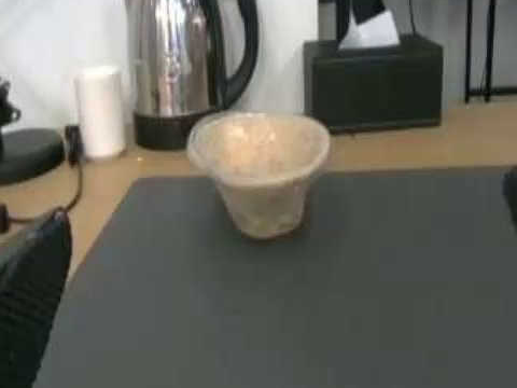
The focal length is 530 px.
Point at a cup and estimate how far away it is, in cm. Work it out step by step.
Pixel: (99, 85)
Edges: (78, 114), (123, 111)
Size in the image = √((123 - 78)² + (114 - 111)²) = 45 px
Physical size ≈ 6.3 cm
Depth = focal length · physical size / size in the image = 530 · 6.3 / 45 = 74.2 cm
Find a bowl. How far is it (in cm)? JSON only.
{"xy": [264, 158], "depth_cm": 61.3}
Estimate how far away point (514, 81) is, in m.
2.963
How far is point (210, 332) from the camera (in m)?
0.392
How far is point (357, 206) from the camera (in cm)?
56.8
